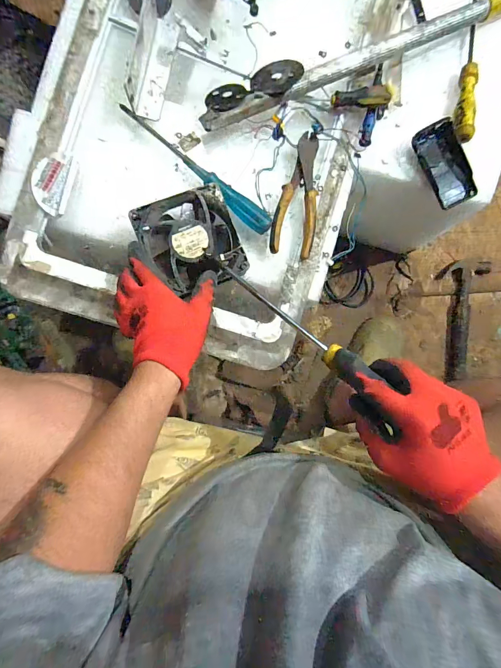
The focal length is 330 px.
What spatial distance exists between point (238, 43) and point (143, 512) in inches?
23.87

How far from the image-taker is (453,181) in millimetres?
486

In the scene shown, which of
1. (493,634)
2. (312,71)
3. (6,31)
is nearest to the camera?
(493,634)

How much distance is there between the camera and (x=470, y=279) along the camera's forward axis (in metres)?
0.787

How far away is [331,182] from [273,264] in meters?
0.147

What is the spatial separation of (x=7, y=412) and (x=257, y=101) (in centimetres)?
45.3

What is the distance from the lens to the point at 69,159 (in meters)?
0.427

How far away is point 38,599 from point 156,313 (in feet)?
0.795

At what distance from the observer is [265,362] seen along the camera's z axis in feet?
1.518

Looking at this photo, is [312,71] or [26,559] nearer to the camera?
[26,559]

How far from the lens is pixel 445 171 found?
484 millimetres

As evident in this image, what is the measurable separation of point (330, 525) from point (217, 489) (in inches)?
4.42

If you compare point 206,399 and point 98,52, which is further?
point 206,399

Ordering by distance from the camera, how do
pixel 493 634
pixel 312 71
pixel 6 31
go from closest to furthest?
pixel 493 634 → pixel 312 71 → pixel 6 31

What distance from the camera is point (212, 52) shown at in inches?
17.70

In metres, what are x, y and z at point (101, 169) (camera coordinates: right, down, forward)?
(-0.198, -0.217, 0.433)

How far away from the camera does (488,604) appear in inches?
9.67

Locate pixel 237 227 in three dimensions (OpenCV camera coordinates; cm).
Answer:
(-1.8, -15.0, 46.0)

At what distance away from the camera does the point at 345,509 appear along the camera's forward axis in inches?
12.34

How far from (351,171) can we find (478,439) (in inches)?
15.08

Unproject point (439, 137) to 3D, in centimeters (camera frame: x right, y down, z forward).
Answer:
(27.6, -28.7, 47.8)

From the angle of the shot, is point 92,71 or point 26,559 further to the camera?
point 92,71

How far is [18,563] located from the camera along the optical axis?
0.227m
